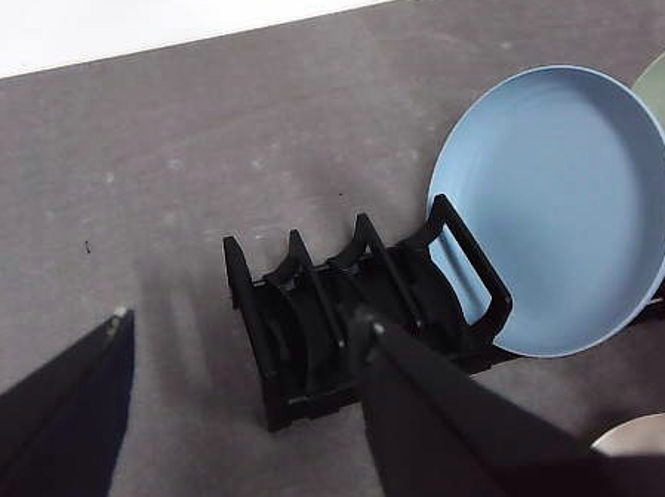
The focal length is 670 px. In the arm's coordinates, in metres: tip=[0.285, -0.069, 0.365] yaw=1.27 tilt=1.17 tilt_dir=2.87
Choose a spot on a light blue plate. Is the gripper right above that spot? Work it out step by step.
Light blue plate: pixel (556, 167)
Going straight down, the gripper lands: below the image
Gap right in the image ≈ 0.212 m
Gap up in the image ≈ 0.300 m
Image right, in the arm's axes = (cos(yaw), sin(yaw)) = (cos(1.27), sin(1.27)) = (0.296, 0.955)
Image up, in the arm's axes = (-sin(yaw), cos(yaw)) = (-0.955, 0.296)
Move = gap right × image right + gap up × image up = 0.212 × (0.296, 0.955) + 0.300 × (-0.955, 0.296) = (-0.224, 0.291) m
New position = tip + move = (0.285, -0.069) + (-0.224, 0.291) = (0.061, 0.222) m
Distance to move = √((-0.224)² + 0.291²) = 0.367 m
Lined up (within 0.02 m)? 0.367 ≥ 0.02, so no
